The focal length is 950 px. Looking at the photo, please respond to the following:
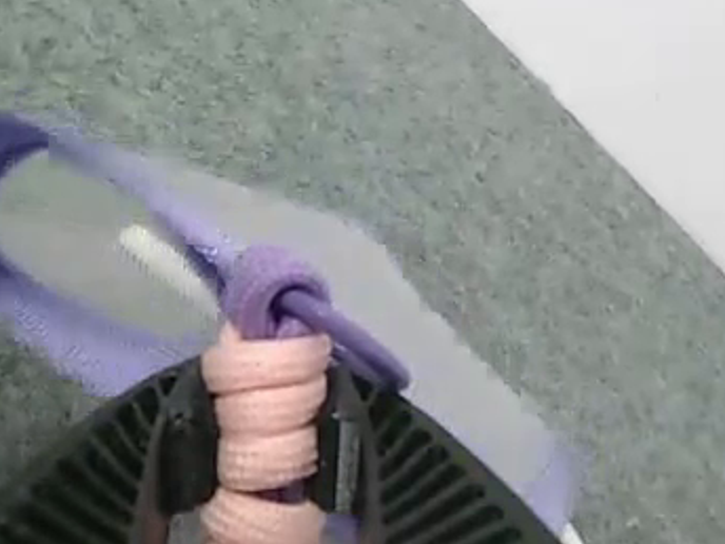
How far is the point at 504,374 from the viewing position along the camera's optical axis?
1.289ft

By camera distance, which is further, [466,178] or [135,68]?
[466,178]

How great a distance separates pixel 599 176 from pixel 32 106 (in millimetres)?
298

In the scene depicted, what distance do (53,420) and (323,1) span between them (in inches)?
11.12

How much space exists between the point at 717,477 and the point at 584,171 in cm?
17.2

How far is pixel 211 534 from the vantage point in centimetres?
12.4

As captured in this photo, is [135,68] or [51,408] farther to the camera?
[135,68]

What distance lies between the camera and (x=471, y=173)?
0.462 metres

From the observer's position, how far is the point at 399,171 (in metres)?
0.437

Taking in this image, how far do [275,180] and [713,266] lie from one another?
0.252m

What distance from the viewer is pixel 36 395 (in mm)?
293

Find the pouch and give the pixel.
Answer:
(131, 254)

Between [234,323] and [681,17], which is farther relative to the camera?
[681,17]

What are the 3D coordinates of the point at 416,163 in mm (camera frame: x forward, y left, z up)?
(446, -25, 51)

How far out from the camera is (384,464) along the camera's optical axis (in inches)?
4.36

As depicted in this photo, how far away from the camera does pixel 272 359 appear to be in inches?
4.90

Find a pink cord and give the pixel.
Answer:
(260, 488)

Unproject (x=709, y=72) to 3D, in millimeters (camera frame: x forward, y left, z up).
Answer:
(484, -176, 102)

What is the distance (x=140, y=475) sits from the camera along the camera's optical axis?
0.106 meters
